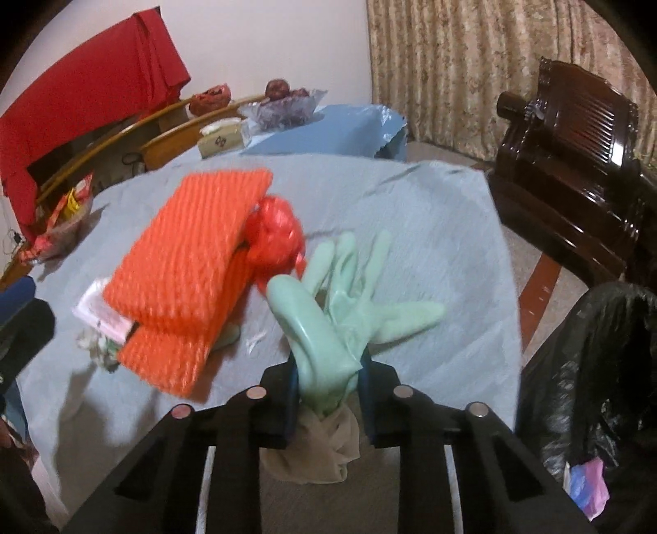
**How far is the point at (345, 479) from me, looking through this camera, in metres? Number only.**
0.100

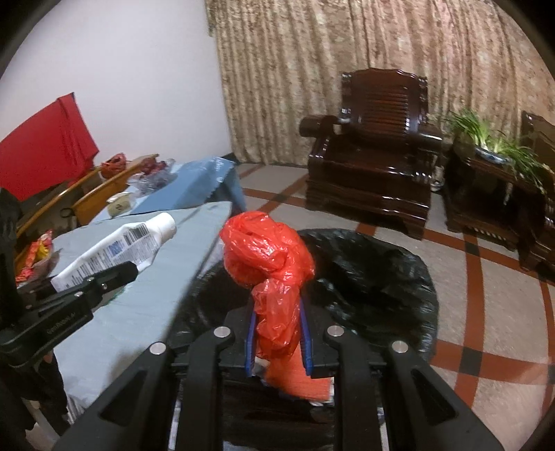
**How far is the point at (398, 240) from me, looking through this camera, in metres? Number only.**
1.069

